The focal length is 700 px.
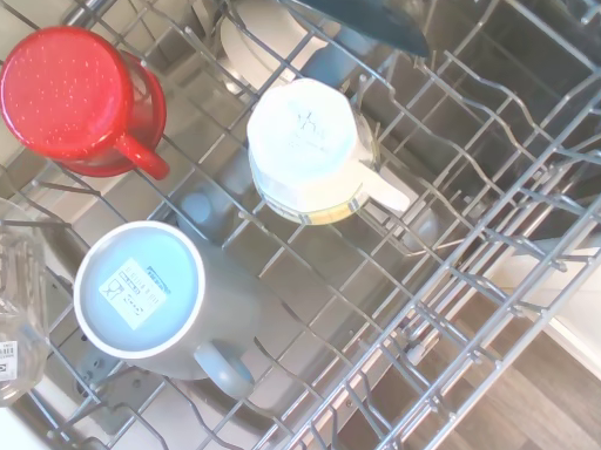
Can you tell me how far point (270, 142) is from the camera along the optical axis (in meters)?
0.40

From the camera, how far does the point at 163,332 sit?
14.89 inches

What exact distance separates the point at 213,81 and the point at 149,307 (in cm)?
44.7

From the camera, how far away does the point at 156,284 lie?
38.6 centimetres

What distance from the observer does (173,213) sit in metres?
0.50

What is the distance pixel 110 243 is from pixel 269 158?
0.10 metres

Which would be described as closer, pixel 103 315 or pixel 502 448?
pixel 103 315

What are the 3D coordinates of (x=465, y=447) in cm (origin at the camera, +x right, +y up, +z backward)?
(26.3, -35.5, -113.9)

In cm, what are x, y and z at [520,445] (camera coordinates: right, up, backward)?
(35.0, -35.2, -113.5)

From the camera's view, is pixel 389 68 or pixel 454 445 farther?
pixel 454 445

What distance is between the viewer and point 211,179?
19.77 inches

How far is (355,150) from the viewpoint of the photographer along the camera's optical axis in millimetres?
388

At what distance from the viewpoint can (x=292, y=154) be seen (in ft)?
1.29

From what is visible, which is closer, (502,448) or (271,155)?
(271,155)

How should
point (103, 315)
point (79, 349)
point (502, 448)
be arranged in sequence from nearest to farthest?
point (103, 315) → point (79, 349) → point (502, 448)

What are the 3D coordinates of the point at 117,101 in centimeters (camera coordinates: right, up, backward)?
(-11.1, 7.6, -43.0)

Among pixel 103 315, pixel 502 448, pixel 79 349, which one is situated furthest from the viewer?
pixel 502 448

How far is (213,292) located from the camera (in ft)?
1.27

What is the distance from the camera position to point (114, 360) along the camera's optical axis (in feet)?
1.75

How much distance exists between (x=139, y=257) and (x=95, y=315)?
1.53 inches

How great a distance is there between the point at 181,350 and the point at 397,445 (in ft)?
0.41

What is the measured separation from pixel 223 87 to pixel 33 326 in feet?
1.45

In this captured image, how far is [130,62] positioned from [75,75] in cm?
4.9
